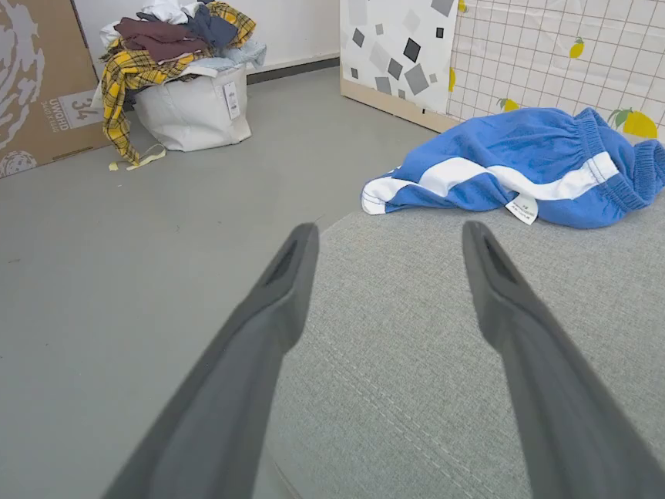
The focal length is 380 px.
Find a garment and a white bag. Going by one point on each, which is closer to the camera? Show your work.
Garment: pixel (166, 38), depth ≈ 99.1 cm
White bag: pixel (183, 108), depth ≈ 111.1 cm
Depths: 99.1 < 111.1
Closer to the camera: garment
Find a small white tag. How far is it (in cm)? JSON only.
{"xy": [522, 207], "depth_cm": 32.4}
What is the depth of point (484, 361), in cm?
22.8
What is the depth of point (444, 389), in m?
0.221
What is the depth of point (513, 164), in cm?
35.9
